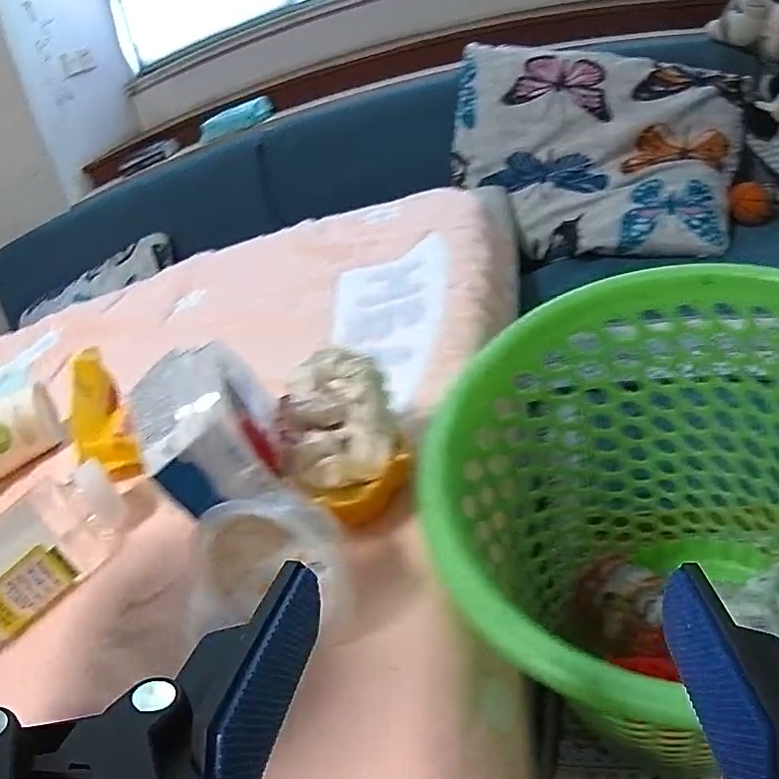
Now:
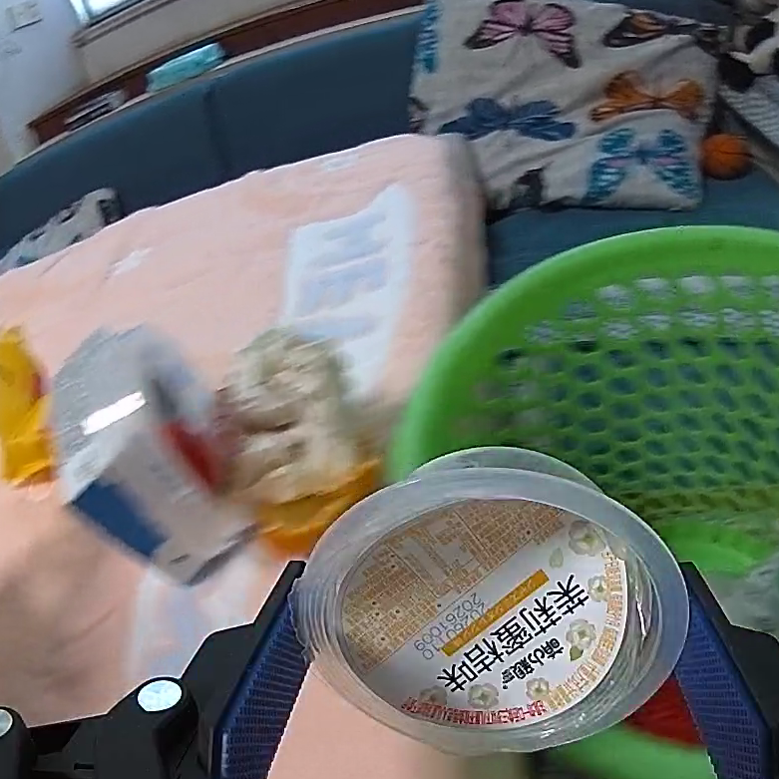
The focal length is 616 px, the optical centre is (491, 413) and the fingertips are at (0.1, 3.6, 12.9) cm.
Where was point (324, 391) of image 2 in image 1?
[367, 396]
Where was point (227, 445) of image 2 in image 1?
[286, 440]
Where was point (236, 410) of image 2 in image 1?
[295, 411]
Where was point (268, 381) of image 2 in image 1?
[321, 387]
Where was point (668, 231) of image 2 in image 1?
[673, 268]
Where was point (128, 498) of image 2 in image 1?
[205, 473]
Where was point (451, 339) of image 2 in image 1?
[476, 360]
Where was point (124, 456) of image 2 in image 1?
[203, 438]
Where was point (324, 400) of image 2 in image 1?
[367, 404]
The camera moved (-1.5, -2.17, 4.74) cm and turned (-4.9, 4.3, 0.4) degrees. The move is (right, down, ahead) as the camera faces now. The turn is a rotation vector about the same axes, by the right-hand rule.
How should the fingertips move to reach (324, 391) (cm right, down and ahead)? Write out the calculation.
Same point in image 1: (367, 396)
Lens distortion: small
Corrected for the turn = (367, 396) rotated by (4.9, -4.3, -0.4) degrees = (317, 343)
Disparity in y = 343 - 391 = -48 px
Pixels from centre = 343 - 413 = -70 px
Depth = (focal length * move down - pixels from centre * move ahead) / disparity = (616 * (-2.17) - (-70) * 4.74) / (-48) = (-1336.72 - (-331.8)) / (-48) = -1004.92 / (-48) = 20.9 cm
Right of the camera = (x - centre x) * depth / focal length = (324 - 491) * 20.9 / 616 = -5.7 cm
Down from the camera = (y - centre y) * depth / focal length = (391 - 413) * 20.9 / 616 = -0.7 cm
From the fingertips = (right, down, depth) - fingertips = (-5.7, -0.7, 20.9) - (0.1, 3.6, 12.9) = (-5.8, -4.3, 8.0) cm
Between the fingers? no
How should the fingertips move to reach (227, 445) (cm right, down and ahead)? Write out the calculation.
Same point in image 1: (286, 440)
Lens distortion: noticeable, but triangulation still works here
Corrected for the turn = (286, 440) rotated by (4.9, -4.3, -0.4) degrees = (233, 389)
Disparity in y = 389 - 445 = -56 px
Pixels from centre = 389 - 413 = -24 px
Depth = (focal length * move down - pixels from centre * move ahead) / disparity = (616 * (-2.17) - (-24) * 4.74) / (-56) = (-1336.72 - (-113.76)) / (-56) = -1222.96 / (-56) = 21.8 cm
Right of the camera: about -10.0 cm
Down from the camera: about 1.2 cm
From the fingertips = (right, down, depth) - fingertips = (-10.0, 1.2, 21.8) - (0.1, 3.6, 12.9) = (-10.1, -2.4, 8.9) cm
Between the fingers? no
